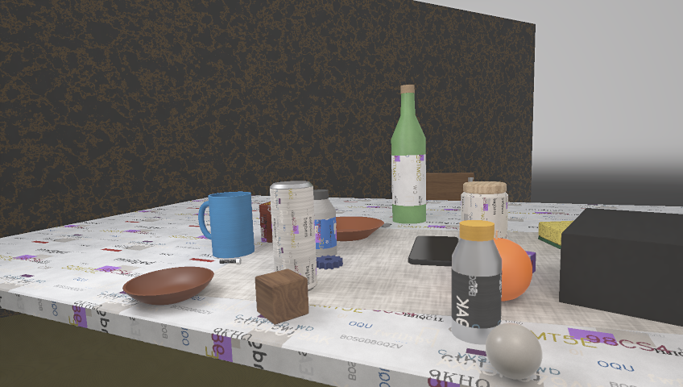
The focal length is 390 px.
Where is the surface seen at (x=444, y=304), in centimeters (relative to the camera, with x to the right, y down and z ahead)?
(11.4, 12.2, 43.6)

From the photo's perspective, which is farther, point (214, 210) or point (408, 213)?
point (408, 213)

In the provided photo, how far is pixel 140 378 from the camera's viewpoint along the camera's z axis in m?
1.861

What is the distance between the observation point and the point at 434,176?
2.613 m

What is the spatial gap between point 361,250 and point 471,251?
13.15 inches

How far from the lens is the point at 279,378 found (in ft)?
5.982

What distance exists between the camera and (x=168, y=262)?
2.084 feet

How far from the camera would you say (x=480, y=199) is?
0.653 m

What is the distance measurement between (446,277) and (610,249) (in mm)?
189

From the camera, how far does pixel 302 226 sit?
18.53 inches

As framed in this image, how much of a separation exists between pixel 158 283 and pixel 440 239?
446 mm

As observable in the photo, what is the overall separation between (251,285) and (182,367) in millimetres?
1738

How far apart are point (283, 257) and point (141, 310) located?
0.170 meters

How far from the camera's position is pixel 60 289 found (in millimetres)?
525

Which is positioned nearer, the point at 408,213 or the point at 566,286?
the point at 566,286

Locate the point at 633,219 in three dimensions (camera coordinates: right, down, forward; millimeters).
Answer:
(350, 31, 473)

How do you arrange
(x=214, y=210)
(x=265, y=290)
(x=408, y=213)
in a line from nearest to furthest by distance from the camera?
(x=265, y=290) < (x=214, y=210) < (x=408, y=213)

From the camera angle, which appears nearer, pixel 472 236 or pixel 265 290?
pixel 472 236

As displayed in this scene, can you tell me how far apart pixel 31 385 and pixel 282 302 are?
2.134 m

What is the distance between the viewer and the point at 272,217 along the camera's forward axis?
47.9cm

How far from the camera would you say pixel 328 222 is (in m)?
0.624

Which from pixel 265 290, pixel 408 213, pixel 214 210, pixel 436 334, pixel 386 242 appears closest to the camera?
pixel 436 334

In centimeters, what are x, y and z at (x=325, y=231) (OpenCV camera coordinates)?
(-2.5, 6.1, 62.4)
